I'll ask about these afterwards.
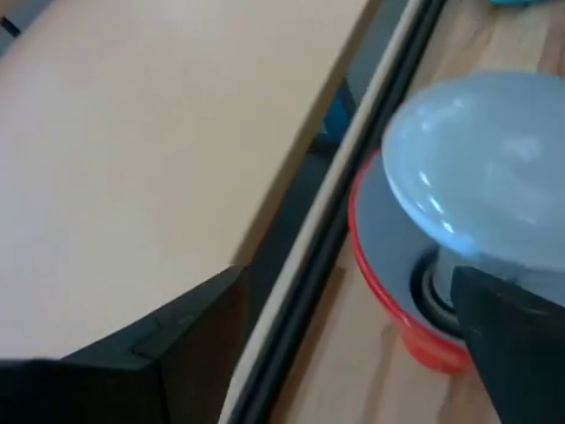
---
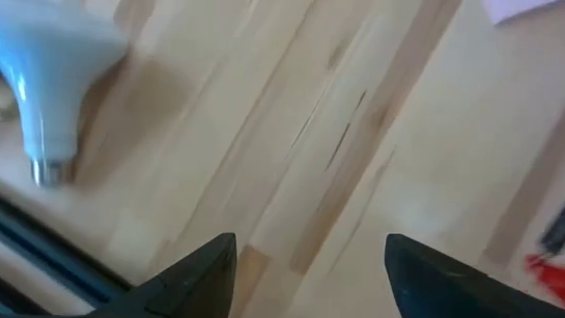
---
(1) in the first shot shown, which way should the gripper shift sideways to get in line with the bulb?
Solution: Right.
